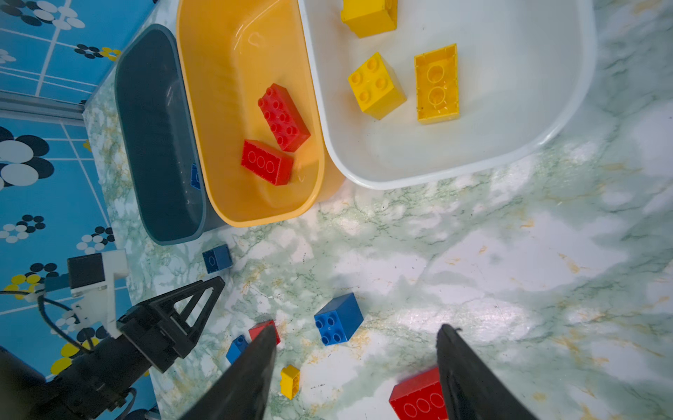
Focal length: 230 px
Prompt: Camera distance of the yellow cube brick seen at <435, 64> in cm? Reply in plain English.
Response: The camera is separated from the yellow cube brick seen at <435, 64> by 18.5 centimetres.

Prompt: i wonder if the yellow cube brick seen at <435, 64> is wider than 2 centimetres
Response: yes

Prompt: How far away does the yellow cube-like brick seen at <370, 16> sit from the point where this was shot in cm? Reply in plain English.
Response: The distance between the lens and the yellow cube-like brick seen at <370, 16> is 19.6 centimetres.

